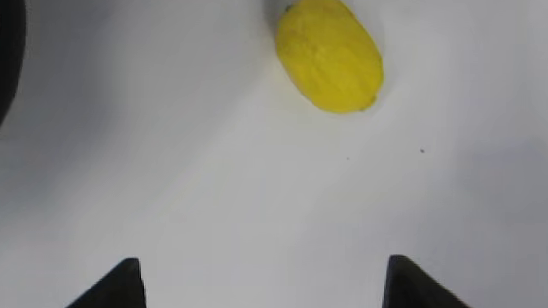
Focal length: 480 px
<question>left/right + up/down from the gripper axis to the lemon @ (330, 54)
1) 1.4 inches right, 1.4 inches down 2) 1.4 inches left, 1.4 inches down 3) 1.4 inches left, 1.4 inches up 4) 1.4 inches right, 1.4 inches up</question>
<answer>4) 1.4 inches right, 1.4 inches up</answer>
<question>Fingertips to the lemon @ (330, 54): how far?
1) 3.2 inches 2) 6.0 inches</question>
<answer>2) 6.0 inches</answer>
